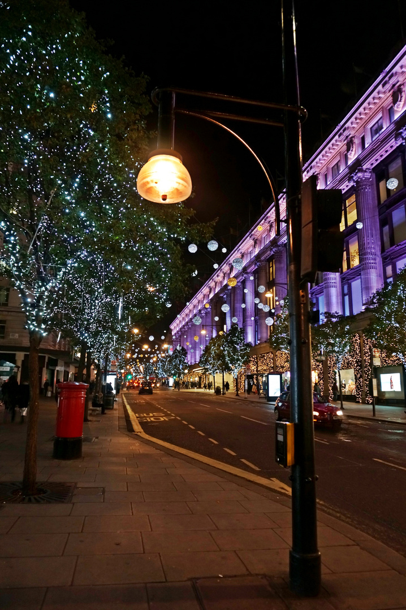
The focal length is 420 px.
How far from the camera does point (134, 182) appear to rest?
1170 centimetres

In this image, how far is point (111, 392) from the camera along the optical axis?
30375 mm

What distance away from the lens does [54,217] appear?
28.4 feet

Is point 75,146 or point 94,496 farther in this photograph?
point 75,146

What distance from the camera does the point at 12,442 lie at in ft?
42.7

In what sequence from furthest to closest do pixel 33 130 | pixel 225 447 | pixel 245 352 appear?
pixel 245 352, pixel 225 447, pixel 33 130

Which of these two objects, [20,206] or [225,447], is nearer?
[20,206]

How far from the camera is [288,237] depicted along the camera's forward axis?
471cm

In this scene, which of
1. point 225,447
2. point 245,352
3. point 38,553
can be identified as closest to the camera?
point 38,553

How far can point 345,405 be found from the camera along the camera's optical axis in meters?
35.7

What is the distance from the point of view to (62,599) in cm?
372

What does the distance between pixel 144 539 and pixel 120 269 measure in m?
7.62

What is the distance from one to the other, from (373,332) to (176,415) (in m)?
13.6

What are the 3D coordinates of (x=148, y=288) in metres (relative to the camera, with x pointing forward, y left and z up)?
(19.23, 2.48, 0.76)

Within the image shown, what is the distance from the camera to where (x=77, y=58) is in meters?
8.96

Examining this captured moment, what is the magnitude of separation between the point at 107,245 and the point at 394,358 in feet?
96.4

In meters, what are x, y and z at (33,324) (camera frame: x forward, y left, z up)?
(8.33, 3.34, -0.38)

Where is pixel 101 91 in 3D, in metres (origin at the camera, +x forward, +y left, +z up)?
(9.79, 2.34, 4.94)

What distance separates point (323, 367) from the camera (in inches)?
1695

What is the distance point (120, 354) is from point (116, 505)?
40953 millimetres

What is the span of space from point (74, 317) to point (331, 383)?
27116 millimetres

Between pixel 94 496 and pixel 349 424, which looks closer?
pixel 94 496

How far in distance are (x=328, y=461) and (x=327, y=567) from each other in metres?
7.69
